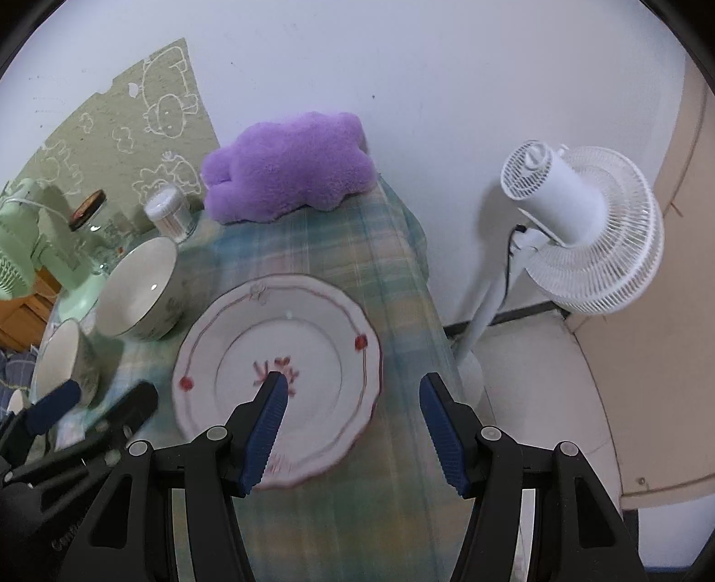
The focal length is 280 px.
Straight-line distance, pixel column 160, row 441 to the white standing fan at column 578, row 232: 566 millimeters.
The white standing fan at column 578, row 232 is at a depth of 304 millimeters.
In this photo, of pixel column 276, row 76 and pixel column 160, row 441, the more distant one is pixel column 276, row 76.
The z-distance from the camera to pixel column 427, row 293 is 268 millimeters.
Pixel column 308, row 337 has a depth from the camera of 237 millimeters.
Measured in 3D, the distance from pixel column 276, row 76 to pixel column 308, row 337 is 331 millimeters.
Between pixel column 268, row 86 and pixel column 158, row 416, the distance is 411 millimeters.
